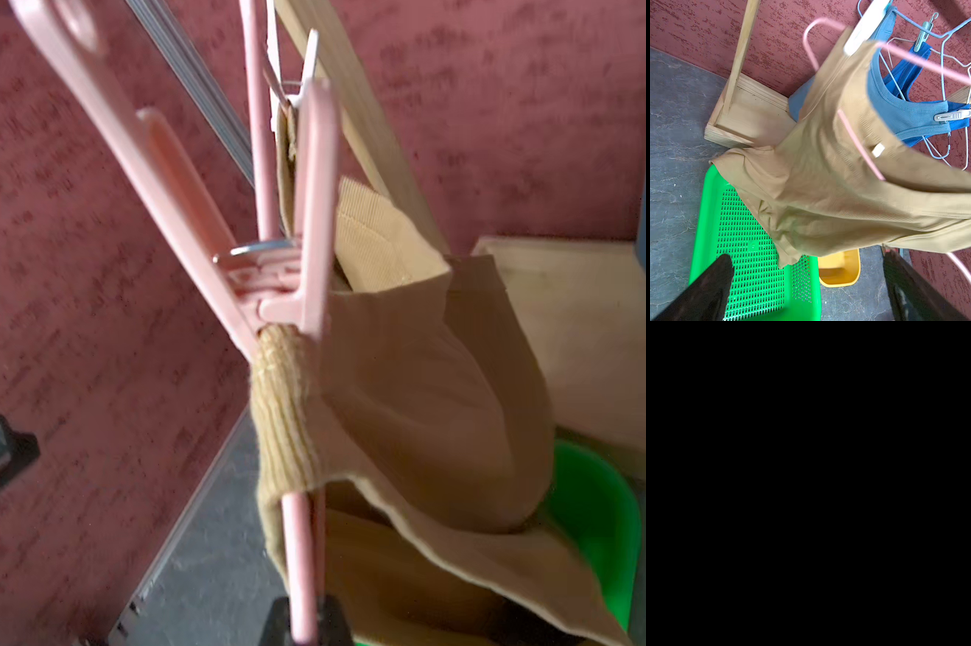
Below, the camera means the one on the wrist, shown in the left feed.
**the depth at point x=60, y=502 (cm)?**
Looks like 68.1 centimetres.

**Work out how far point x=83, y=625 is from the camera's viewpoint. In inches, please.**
28.3 inches.

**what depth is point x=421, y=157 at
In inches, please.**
27.7 inches or so.

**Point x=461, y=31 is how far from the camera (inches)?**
Roughly 21.5 inches from the viewpoint.

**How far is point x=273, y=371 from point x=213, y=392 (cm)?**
approx 81.9 centimetres

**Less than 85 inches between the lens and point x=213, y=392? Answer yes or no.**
yes

